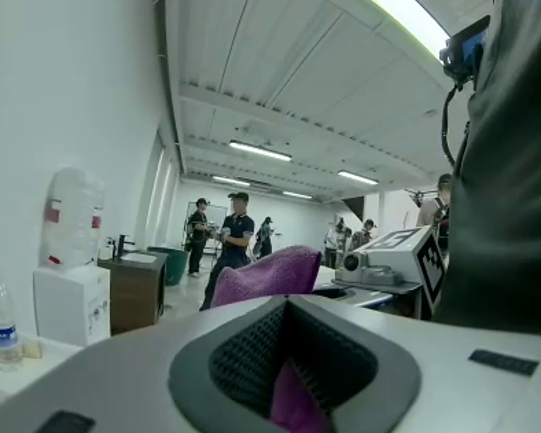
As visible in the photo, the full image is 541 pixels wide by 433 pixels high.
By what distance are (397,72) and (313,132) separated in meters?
1.576

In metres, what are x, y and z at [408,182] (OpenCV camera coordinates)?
(3.266, -0.768, 4.264)

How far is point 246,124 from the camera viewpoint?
10.782 ft

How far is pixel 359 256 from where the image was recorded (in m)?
0.204

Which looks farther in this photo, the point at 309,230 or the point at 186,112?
the point at 309,230

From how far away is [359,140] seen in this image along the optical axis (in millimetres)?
3323

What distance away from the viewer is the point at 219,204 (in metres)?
4.755

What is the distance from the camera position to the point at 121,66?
1102 mm

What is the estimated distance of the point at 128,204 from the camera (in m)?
1.956

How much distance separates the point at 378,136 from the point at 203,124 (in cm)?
306.1

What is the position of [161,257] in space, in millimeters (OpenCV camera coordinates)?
(-1093, 425, 1975)

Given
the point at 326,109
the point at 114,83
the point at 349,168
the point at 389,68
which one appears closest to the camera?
the point at 114,83

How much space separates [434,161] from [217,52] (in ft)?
14.242

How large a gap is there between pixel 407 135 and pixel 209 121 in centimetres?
334.3

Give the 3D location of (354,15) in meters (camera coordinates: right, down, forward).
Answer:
(0.612, -1.493, 1.061)

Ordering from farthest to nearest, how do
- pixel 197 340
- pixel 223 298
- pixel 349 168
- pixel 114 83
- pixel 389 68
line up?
pixel 349 168
pixel 389 68
pixel 114 83
pixel 223 298
pixel 197 340

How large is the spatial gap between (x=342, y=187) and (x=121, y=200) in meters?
4.189

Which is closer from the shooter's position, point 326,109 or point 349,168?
point 326,109

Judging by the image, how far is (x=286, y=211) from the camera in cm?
487.5

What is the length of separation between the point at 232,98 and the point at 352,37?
174.0cm

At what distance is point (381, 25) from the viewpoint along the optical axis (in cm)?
106.7

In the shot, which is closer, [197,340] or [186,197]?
[197,340]

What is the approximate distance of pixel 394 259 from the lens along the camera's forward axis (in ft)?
0.560
